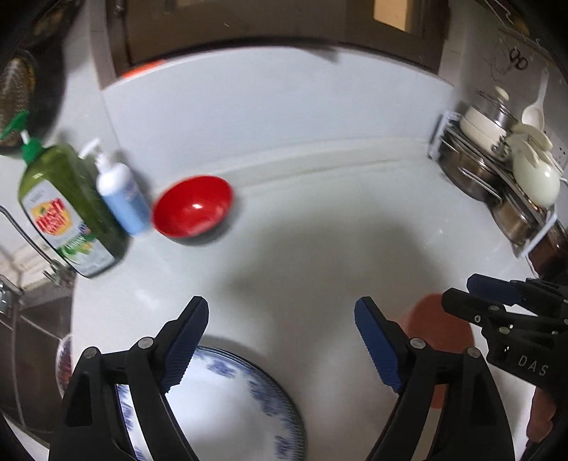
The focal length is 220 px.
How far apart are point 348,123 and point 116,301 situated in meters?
0.516

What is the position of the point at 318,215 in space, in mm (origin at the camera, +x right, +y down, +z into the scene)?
(61, -41, 351)

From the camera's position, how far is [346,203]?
0.371 m

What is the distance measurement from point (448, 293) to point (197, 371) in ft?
0.818

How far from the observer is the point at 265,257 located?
0.303 m

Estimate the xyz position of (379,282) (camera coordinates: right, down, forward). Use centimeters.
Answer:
(13.7, 5.7, 27.8)

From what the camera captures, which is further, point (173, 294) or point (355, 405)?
point (173, 294)

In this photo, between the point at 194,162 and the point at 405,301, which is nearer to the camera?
the point at 405,301

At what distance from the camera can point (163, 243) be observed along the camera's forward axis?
31.6 cm

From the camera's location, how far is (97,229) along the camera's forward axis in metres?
0.229

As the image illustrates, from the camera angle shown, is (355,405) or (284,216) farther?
(284,216)

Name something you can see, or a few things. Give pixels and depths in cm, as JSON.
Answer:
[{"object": "blue-patterned plate", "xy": [227, 396], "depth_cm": 18.7}, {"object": "red bowl", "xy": [193, 210], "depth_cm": 32.6}]

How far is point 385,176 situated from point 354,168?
0.073 meters

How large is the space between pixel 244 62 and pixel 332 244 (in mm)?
301

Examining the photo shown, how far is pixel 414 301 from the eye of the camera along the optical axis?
0.845 ft

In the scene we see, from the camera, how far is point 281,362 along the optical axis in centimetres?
21.8

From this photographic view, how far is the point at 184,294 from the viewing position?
0.875 feet

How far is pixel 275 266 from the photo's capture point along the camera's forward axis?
0.295 m
